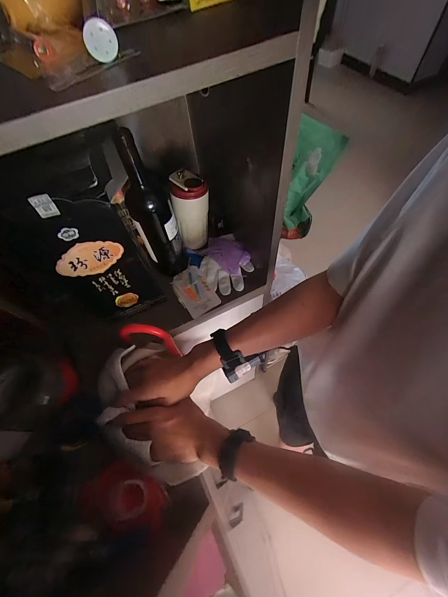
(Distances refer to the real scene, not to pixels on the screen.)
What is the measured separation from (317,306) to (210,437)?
0.256m

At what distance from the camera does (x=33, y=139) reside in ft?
0.622

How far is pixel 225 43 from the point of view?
0.323m

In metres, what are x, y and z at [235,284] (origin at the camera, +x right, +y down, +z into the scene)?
(0.025, -0.030, 0.563)

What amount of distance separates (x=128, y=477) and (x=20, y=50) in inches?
20.45

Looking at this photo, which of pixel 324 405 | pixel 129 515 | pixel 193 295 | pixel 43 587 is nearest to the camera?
pixel 43 587

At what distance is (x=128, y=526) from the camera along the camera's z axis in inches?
13.90

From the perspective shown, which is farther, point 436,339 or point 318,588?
point 318,588

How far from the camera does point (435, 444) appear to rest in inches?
10.21

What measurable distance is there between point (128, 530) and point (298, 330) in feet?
1.189

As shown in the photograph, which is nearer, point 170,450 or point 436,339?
point 436,339

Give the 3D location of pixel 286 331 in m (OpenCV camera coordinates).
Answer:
(0.094, 0.050, 0.389)

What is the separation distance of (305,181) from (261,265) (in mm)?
238

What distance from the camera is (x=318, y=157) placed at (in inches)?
13.11

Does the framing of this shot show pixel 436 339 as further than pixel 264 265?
No

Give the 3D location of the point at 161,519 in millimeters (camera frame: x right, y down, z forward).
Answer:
(-90, 315, 366)

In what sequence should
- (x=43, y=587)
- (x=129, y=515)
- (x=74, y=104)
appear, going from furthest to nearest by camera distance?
(x=129, y=515), (x=43, y=587), (x=74, y=104)

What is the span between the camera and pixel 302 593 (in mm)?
1054

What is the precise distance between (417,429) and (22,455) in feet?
1.740

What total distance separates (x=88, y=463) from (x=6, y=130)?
44.3cm

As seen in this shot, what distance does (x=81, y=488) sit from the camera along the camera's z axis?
380mm

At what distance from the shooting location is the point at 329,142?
320 millimetres

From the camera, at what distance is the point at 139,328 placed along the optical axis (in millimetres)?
458
